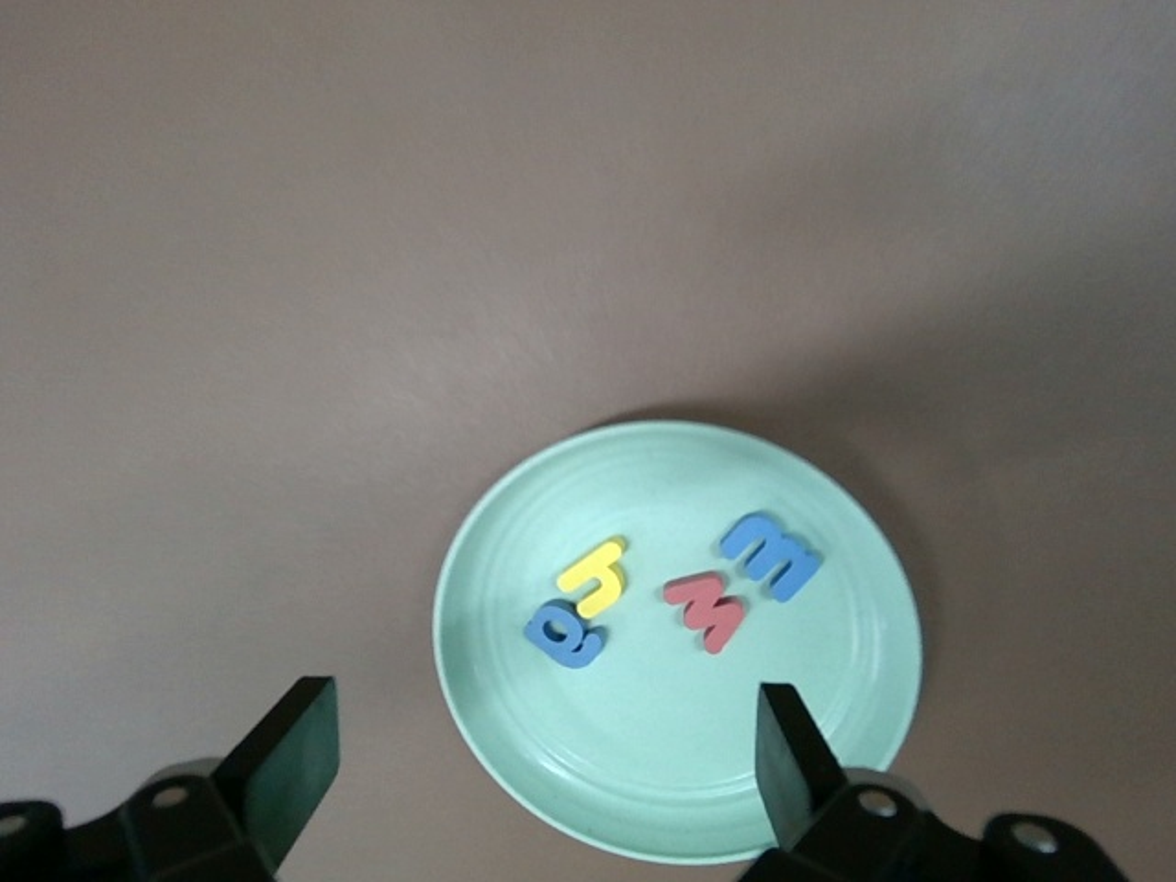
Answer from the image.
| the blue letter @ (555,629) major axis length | 0.032 m. |
